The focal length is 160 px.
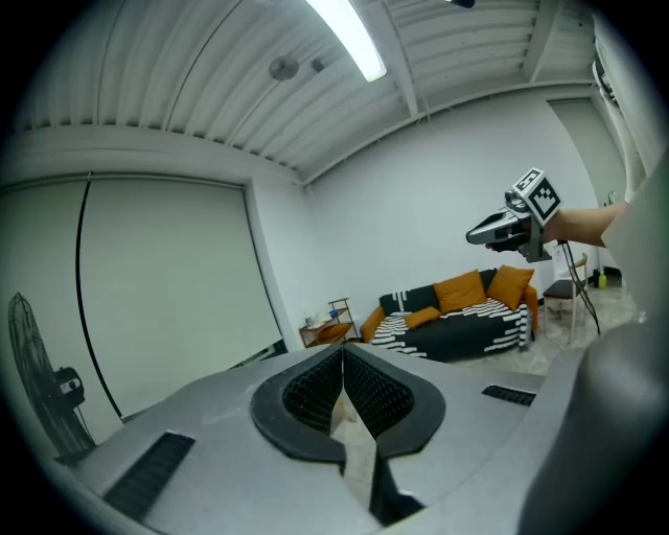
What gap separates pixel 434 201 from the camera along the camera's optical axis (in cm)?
165.0

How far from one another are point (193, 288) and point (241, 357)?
0.771 m

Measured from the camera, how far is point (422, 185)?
5.524ft

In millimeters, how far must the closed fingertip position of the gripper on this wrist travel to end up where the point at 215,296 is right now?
1608

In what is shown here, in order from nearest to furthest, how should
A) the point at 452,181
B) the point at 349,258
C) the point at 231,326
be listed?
the point at 231,326, the point at 452,181, the point at 349,258

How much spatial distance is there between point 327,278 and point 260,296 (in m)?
1.014

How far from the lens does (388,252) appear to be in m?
2.019

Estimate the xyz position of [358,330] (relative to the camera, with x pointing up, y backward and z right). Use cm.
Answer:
(-101.9, -240.8, 29.9)

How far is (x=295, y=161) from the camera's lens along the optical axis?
2.040m

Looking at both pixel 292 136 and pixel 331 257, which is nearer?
pixel 292 136

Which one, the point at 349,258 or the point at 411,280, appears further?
the point at 349,258

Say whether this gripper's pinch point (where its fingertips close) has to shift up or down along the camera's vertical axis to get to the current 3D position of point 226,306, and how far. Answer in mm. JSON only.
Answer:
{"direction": "down", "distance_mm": 322}

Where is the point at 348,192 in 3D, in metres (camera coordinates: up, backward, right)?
(1.077, -2.169, 0.136)

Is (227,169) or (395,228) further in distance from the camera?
(395,228)

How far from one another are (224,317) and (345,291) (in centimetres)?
163.9

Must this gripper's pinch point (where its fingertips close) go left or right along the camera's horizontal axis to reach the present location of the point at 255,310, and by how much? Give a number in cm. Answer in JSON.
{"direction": "left", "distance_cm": 89.0}

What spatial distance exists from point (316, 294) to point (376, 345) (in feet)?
3.242

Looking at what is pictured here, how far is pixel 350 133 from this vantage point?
69.02 inches

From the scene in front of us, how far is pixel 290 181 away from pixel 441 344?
2774 millimetres

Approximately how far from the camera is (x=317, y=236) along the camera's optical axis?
2.421m

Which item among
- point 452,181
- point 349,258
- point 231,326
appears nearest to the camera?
point 231,326

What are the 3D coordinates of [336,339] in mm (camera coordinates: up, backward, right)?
(-822, -1705, -36)

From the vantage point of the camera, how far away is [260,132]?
4.363ft

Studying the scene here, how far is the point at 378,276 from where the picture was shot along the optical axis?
2121 millimetres

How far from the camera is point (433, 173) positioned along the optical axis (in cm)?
159.7

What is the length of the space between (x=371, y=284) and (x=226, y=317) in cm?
178.5

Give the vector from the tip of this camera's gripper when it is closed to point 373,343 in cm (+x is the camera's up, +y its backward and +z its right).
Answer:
(-75.4, -144.6, 35.5)
